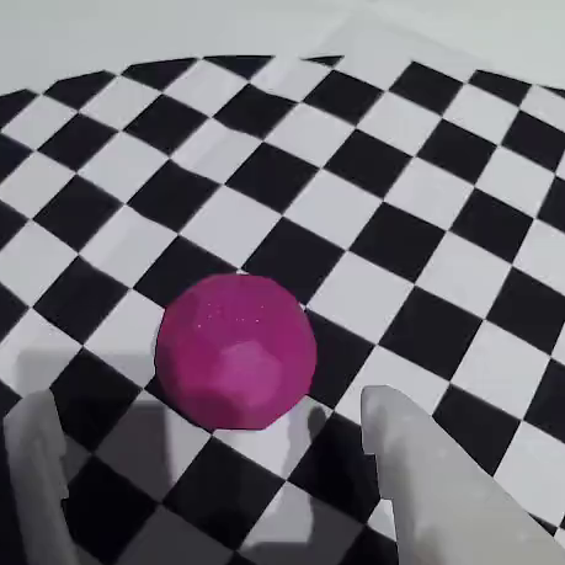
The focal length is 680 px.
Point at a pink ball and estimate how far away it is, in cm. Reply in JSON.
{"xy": [235, 351], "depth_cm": 12.8}
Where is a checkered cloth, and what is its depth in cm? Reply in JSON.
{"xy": [454, 220], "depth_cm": 18.3}
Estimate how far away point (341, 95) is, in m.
0.21
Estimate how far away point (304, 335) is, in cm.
14.0
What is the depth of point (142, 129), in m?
0.20
